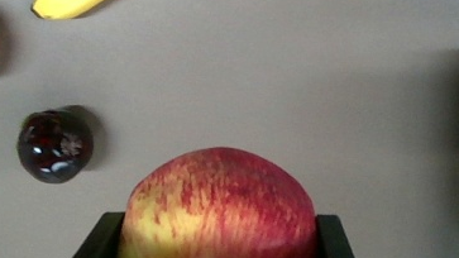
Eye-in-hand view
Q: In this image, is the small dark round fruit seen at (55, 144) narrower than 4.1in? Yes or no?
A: yes
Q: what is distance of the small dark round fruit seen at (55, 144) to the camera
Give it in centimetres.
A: 39.6cm
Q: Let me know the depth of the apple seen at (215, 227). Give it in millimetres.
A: 132mm
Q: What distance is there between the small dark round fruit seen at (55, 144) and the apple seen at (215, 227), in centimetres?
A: 30.4cm
